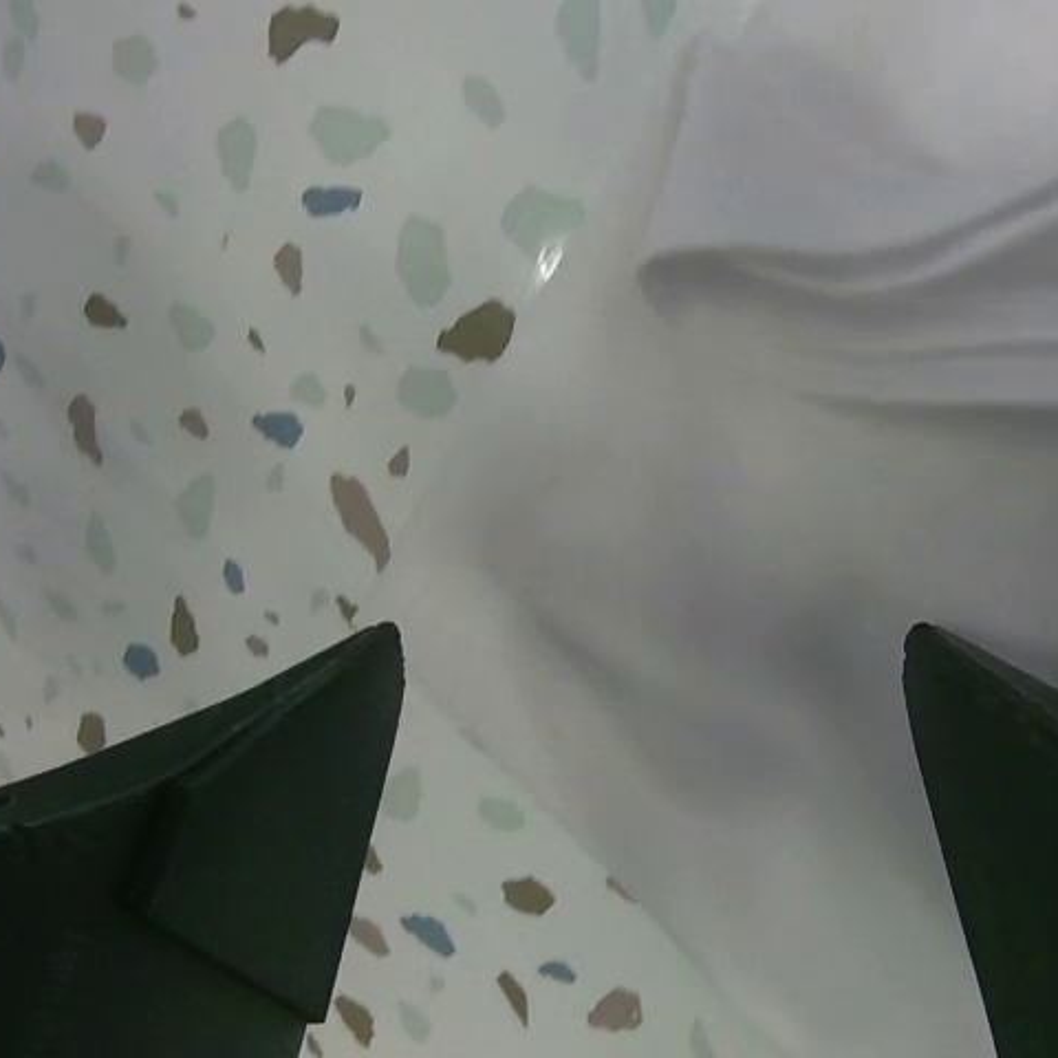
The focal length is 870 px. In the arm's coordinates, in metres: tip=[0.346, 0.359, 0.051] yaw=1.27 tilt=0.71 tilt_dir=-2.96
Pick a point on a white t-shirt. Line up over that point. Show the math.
White t-shirt: at (840, 386)
Spot straight below the gripper: (710, 592)
Offset right in the image ≈ 0.024 m
Offset up in the image ≈ 0.043 m
Image right, in the arm's axes = (cos(yaw), sin(yaw)) = (cos(1.27), sin(1.27)) = (0.296, 0.955)
Image up, in the arm's axes = (-sin(yaw), cos(yaw)) = (-0.955, 0.296)
Move = offset right × image right + offset up × image up = 0.024 × (0.296, 0.955) + 0.043 × (-0.955, 0.296) = (-0.034, 0.036) m
Target = tip + move = (0.346, 0.359) + (-0.034, 0.036) = (0.312, 0.395) m
Length of the move = √((-0.034)² + 0.036²) = 0.050 m
Lined up before moving (within 0.02 m)? 0.050 ≥ 0.02, so no
